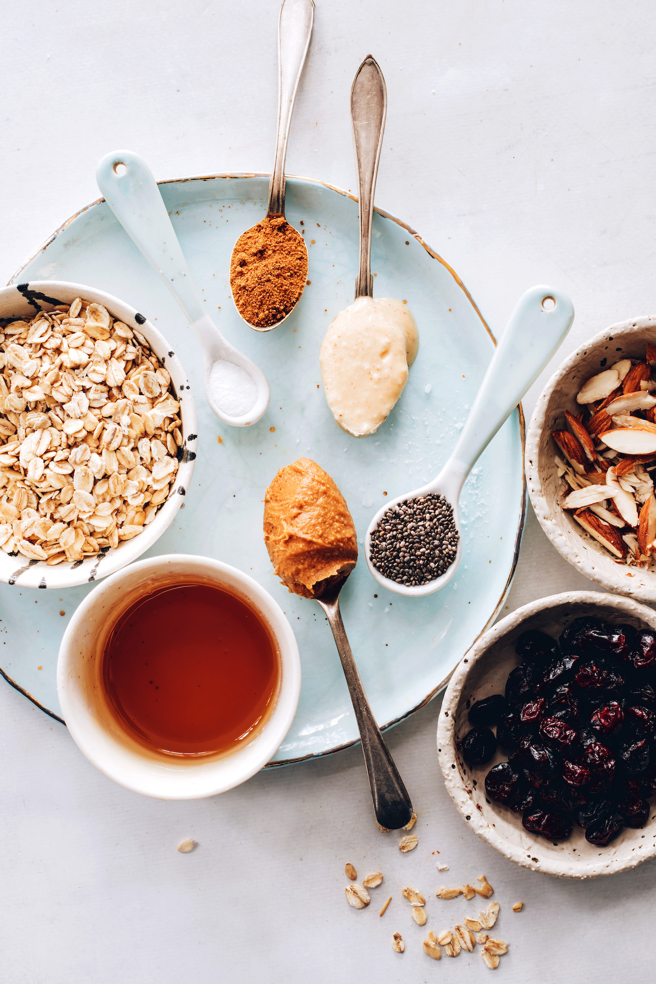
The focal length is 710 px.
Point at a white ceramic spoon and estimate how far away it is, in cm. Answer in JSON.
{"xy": [492, 408], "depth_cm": 26.2}
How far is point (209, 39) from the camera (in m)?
0.292
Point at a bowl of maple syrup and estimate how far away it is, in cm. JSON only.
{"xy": [179, 676], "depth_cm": 26.7}
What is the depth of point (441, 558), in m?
0.267
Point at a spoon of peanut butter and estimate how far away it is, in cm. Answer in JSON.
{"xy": [323, 576], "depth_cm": 25.4}
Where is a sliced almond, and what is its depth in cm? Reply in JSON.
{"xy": [621, 498], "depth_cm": 26.9}
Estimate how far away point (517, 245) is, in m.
0.293
